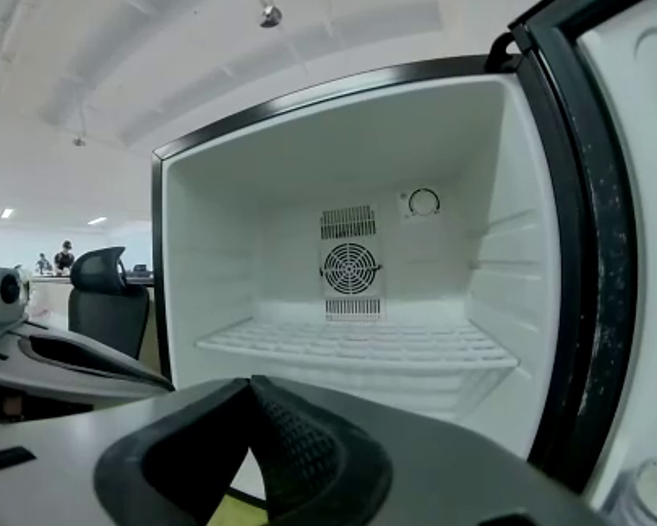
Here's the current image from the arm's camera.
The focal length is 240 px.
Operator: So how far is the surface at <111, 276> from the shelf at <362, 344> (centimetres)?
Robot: I get 84 cm.
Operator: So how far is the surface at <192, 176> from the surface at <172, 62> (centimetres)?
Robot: I get 323 cm.
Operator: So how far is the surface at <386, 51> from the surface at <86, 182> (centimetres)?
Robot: I get 466 cm.
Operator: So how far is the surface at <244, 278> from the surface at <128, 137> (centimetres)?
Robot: I get 415 cm.
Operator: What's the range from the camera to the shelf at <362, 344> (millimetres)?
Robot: It's 294 mm away.
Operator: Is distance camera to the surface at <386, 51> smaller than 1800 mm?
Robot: No
